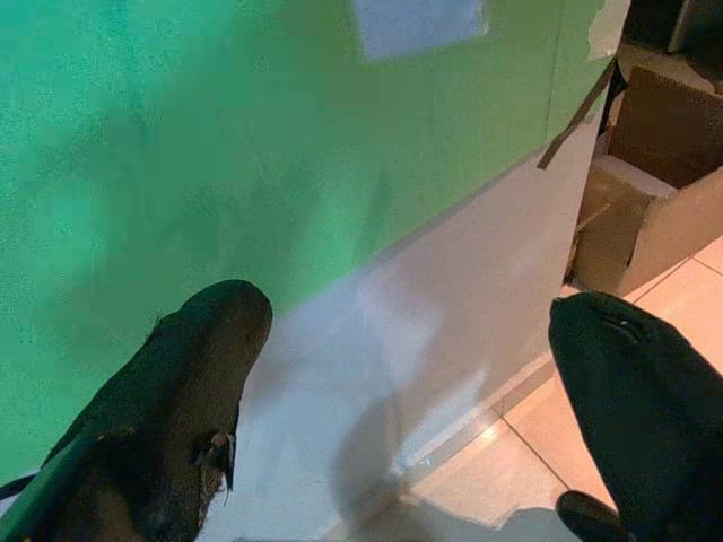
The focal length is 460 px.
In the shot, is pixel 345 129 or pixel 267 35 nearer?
pixel 267 35

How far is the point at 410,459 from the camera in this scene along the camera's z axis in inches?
29.72

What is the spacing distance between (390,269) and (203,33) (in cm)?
23.0

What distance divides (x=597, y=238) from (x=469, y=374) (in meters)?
0.39

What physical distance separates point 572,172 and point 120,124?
0.43 metres

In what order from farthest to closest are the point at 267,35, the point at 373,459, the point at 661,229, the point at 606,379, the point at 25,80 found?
the point at 661,229 → the point at 373,459 → the point at 267,35 → the point at 25,80 → the point at 606,379

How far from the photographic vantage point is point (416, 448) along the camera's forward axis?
2.433ft

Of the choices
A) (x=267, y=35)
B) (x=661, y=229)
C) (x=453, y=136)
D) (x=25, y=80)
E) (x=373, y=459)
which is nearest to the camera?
(x=25, y=80)

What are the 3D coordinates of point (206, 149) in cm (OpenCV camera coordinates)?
(-7.7, -5.9, 22.2)

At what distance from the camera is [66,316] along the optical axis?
0.23 m

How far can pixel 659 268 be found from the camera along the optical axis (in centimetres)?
89.2

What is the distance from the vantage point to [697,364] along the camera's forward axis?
7.0 cm

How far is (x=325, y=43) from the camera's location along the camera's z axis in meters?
0.23

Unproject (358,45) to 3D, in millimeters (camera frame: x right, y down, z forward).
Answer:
(-3, -116, 236)

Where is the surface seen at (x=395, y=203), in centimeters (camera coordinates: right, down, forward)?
(2.2, -4.8, 33.0)

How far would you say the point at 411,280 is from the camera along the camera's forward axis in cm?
41.3

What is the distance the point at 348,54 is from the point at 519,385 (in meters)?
0.69

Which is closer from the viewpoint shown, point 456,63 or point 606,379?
point 606,379

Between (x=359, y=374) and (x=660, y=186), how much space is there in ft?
2.43

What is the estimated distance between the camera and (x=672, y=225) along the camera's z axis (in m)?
0.82

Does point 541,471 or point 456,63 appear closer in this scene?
point 456,63

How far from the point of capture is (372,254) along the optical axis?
352 millimetres

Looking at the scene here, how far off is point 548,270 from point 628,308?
56.1cm
